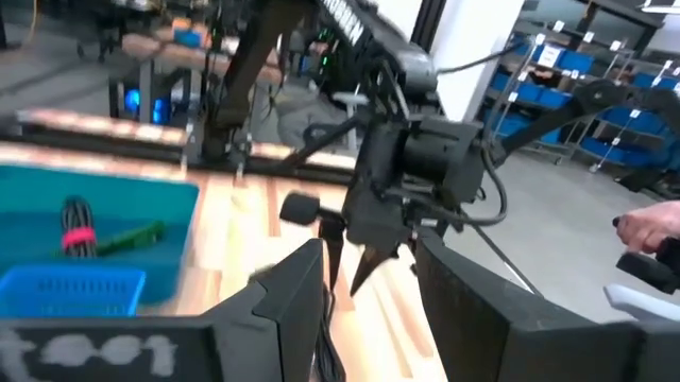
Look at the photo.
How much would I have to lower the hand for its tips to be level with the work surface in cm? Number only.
28.0

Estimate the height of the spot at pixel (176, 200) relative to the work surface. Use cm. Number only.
3.7

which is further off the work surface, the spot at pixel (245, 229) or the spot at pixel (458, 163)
spot at pixel (458, 163)

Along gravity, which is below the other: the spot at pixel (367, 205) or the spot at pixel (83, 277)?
spot at pixel (83, 277)

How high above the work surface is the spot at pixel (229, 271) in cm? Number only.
0.0

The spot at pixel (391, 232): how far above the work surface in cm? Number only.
17.3

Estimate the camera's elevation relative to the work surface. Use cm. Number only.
34.4

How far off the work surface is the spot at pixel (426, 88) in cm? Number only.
29.6

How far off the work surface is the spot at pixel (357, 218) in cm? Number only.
17.3

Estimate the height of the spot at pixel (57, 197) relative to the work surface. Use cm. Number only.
2.2

